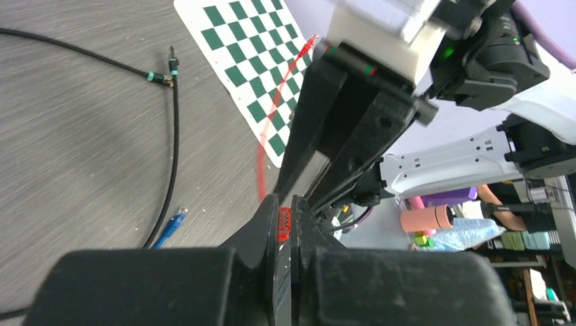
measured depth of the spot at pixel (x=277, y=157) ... 562 mm
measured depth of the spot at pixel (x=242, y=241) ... 86 mm
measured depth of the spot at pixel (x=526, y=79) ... 230 mm
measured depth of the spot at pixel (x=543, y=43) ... 255 mm
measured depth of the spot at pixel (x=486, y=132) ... 441 mm
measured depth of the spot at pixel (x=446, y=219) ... 811 mm
